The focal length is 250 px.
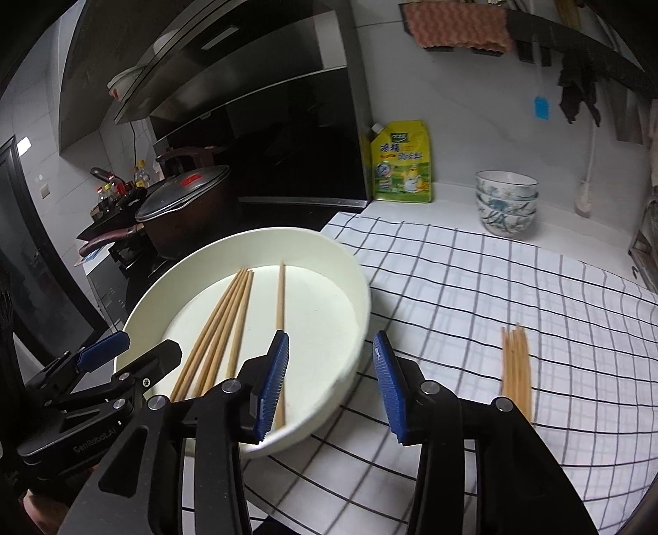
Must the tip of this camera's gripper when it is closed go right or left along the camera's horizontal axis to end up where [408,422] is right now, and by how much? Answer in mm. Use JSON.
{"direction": "right", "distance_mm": 22}

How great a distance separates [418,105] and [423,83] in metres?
0.05

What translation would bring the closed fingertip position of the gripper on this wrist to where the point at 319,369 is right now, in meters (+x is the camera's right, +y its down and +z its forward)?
(-0.011, 0.046, 0.097)

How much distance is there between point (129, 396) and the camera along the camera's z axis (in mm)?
82

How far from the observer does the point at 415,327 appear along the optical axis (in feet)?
0.88

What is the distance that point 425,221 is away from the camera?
0.43 meters

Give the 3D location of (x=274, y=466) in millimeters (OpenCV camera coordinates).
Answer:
(-49, 162, 173)

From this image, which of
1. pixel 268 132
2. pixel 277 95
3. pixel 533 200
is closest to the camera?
pixel 533 200

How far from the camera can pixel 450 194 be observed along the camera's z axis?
47.0cm

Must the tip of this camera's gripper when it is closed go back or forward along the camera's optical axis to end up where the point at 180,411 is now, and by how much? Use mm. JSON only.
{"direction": "back", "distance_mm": 63}

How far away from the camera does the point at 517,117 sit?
29.5cm

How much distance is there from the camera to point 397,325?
0.28 m

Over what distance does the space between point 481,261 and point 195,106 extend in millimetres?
813

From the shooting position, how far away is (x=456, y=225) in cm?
40.9

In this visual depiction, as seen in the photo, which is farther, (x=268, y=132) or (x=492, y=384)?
(x=268, y=132)

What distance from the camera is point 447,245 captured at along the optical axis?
357 mm

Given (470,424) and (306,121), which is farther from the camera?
(306,121)

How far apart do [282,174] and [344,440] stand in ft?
1.85

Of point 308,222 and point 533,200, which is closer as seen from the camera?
point 533,200

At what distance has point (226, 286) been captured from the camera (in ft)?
1.12

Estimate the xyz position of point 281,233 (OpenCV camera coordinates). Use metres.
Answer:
(-0.065, -0.062, 0.325)

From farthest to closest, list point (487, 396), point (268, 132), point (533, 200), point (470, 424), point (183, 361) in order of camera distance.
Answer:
point (268, 132)
point (533, 200)
point (183, 361)
point (487, 396)
point (470, 424)

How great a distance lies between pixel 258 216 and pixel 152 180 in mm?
764

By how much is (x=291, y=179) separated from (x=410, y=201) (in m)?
0.28

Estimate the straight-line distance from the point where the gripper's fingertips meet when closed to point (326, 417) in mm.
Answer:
89

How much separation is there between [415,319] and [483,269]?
0.449 ft

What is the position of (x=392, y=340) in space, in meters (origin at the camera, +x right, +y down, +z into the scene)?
(0.067, 0.065, 0.263)
